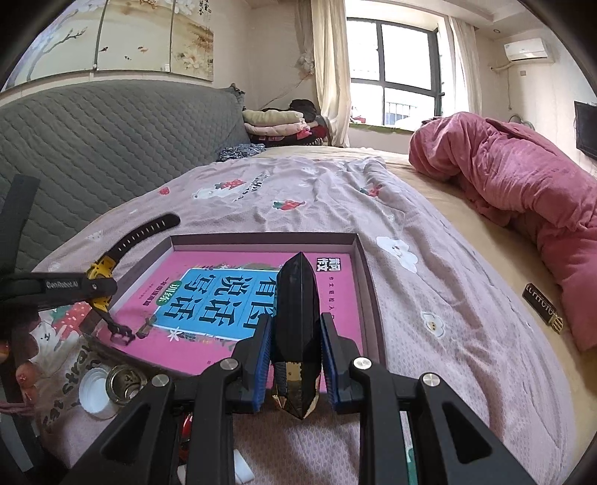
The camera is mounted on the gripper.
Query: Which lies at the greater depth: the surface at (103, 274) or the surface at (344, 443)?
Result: The more distant is the surface at (103, 274).
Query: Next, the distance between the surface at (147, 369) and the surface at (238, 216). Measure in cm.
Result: 36.5 cm
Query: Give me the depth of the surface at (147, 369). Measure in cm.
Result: Depth: 14.3 cm.
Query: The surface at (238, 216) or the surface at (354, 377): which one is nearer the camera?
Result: The surface at (354, 377) is the nearer one.
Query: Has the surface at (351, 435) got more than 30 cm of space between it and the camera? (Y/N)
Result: N
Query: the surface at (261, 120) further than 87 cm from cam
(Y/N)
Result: Y
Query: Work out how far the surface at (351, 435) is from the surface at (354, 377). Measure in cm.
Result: Close to 10.2 cm.
